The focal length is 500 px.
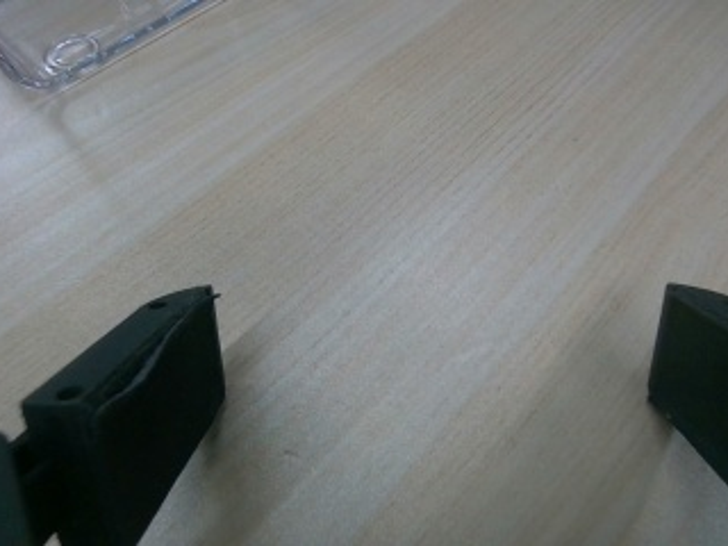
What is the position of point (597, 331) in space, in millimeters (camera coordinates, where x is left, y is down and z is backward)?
(-53, 13, -109)

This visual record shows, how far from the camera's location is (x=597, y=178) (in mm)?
130

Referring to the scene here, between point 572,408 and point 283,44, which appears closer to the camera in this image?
point 572,408

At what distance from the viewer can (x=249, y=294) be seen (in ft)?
0.39

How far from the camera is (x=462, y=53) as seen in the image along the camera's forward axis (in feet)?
0.51

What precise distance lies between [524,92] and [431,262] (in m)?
0.07

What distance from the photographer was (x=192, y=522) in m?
0.10

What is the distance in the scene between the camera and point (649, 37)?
15.6cm

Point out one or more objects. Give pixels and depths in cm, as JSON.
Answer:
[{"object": "rack", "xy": [62, 39], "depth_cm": 16.5}]

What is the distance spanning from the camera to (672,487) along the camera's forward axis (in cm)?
9.3

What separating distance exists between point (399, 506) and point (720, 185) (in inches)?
4.63

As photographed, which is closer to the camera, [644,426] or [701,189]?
[644,426]

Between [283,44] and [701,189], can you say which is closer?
[701,189]

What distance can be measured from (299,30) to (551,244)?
10.9 cm

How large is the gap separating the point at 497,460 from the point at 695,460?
0.132 ft

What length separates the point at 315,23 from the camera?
0.542ft

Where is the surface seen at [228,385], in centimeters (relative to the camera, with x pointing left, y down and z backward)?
(2.9, 2.4, -10.8)

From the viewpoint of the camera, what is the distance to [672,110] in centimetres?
14.0
